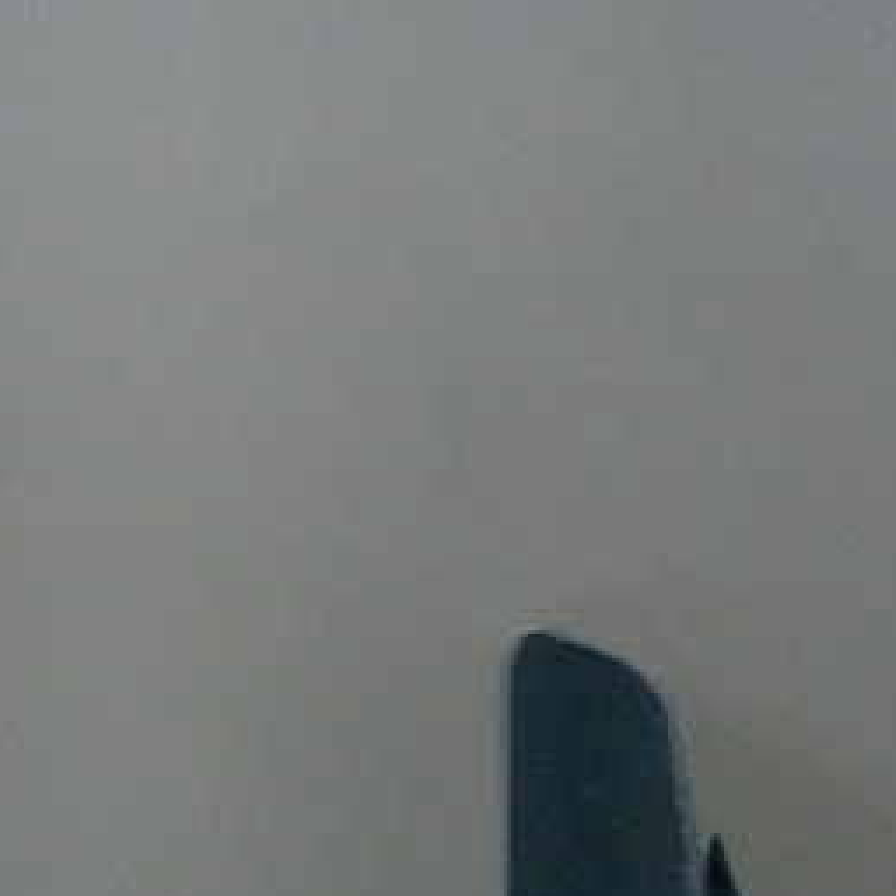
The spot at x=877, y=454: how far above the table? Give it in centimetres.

0.0 centimeters

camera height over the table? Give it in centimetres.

24.9 centimeters

